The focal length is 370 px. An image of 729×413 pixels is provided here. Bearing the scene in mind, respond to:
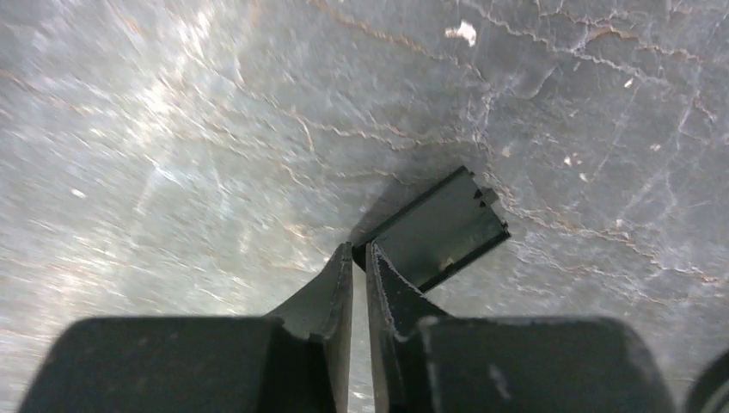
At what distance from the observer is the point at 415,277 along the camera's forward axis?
16.0cm

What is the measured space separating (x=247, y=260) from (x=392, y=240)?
0.206ft

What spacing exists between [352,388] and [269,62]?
0.16m

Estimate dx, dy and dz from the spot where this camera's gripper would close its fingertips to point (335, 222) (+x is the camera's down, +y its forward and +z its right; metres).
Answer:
(-0.011, 0.004, -0.010)

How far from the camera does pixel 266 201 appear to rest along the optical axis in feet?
0.49

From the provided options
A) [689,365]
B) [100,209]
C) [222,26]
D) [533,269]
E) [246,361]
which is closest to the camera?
[246,361]

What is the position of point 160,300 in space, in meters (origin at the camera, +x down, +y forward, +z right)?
(0.042, 0.167, -0.091)

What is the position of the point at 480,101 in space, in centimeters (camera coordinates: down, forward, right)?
(-3.8, 13.5, 4.3)

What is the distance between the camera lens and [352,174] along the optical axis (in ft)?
0.47

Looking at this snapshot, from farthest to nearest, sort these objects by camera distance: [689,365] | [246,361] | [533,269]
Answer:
[689,365], [533,269], [246,361]

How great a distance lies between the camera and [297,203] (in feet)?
0.49

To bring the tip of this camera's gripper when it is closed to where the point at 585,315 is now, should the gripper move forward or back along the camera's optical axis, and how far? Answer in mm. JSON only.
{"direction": "forward", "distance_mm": 32}

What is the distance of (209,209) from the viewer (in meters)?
0.15

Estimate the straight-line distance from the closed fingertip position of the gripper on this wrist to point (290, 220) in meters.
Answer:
0.03

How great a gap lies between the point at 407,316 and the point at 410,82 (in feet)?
0.28

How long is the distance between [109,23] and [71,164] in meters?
0.06

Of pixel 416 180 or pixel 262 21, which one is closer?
pixel 262 21

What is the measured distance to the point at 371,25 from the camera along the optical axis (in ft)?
0.40

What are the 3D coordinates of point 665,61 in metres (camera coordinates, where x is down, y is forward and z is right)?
(-0.052, 0.131, 0.108)

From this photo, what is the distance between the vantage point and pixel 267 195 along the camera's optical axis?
14.7 centimetres

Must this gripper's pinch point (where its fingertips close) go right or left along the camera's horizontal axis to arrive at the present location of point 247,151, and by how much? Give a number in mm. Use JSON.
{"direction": "left", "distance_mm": 42}

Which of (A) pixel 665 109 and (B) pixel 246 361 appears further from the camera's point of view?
(A) pixel 665 109

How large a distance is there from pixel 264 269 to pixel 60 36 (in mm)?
108

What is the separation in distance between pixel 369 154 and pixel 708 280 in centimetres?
17.4

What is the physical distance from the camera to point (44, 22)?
0.387 ft

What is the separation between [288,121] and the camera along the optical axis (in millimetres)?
135

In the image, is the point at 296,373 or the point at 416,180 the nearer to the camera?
the point at 296,373
